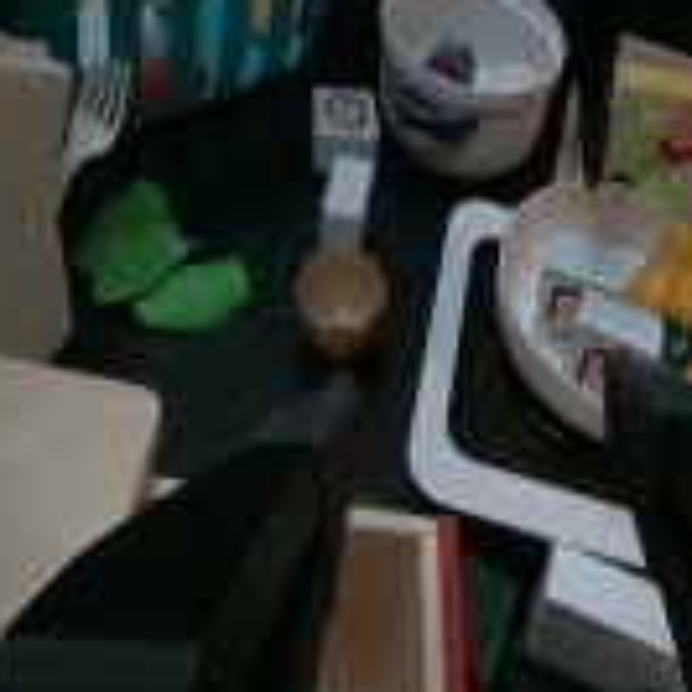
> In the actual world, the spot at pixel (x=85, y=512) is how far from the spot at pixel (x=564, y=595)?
The distance is about 16.3 cm.
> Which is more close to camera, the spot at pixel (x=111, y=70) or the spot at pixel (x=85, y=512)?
The spot at pixel (x=85, y=512) is the nearer one.
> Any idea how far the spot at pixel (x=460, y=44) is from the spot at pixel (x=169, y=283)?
Around 21.1 cm, point to point.
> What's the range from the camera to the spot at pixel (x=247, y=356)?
About 37.6 cm from the camera.
